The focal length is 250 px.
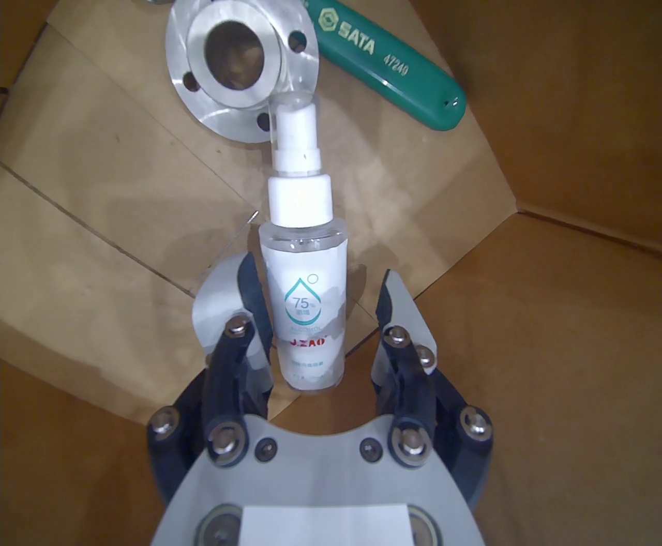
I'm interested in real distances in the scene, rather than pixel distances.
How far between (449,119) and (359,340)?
0.14 m

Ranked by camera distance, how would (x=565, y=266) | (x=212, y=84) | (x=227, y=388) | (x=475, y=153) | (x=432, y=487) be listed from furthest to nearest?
1. (x=475, y=153)
2. (x=565, y=266)
3. (x=212, y=84)
4. (x=227, y=388)
5. (x=432, y=487)

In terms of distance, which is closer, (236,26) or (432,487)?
(432,487)

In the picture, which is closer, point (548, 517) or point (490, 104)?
point (548, 517)

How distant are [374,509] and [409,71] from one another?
15.1 cm

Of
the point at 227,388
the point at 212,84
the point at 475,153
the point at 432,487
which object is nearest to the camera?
the point at 432,487

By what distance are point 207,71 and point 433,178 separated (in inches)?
4.76

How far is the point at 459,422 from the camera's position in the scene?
2.74 inches

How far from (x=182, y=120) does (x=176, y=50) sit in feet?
0.09

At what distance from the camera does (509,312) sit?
0.12 m

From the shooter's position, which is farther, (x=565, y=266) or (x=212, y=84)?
(x=565, y=266)

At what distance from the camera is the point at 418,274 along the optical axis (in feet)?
0.54

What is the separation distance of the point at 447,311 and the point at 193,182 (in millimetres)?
158

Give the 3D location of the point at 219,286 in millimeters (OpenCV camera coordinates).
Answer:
(-43, 5, 104)

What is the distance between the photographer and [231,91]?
0.313ft

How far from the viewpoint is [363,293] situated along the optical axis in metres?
0.17

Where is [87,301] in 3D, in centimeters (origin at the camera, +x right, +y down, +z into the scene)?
(-13.6, 1.5, 13.6)

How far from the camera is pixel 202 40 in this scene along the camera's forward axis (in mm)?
86

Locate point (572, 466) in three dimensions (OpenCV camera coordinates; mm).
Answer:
(86, 66, 74)

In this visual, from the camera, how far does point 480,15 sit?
0.265 ft

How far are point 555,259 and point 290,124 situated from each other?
0.14m

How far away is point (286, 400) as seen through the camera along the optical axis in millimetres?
194

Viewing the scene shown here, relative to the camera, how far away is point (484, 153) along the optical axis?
0.14m
